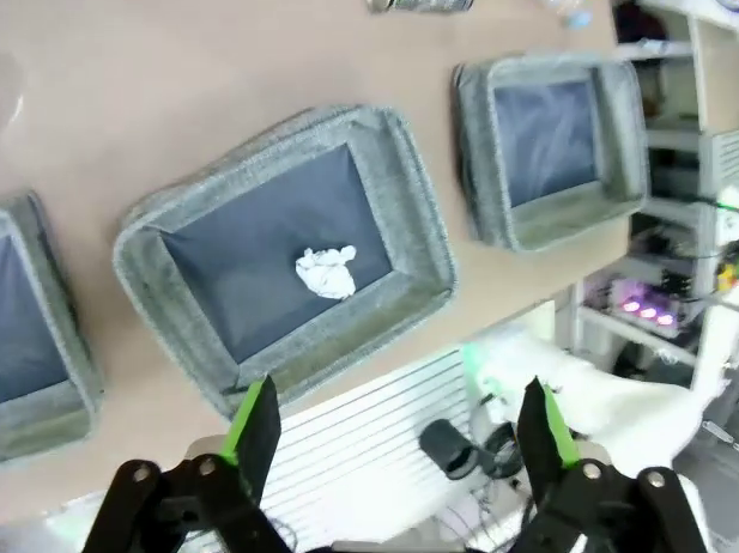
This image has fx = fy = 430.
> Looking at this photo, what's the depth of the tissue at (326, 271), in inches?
17.7
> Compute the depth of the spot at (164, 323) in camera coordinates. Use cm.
36.2
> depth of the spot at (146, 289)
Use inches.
14.0
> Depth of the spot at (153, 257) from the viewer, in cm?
36.8
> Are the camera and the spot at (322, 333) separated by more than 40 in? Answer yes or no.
No.
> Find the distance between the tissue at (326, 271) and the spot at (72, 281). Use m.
0.259
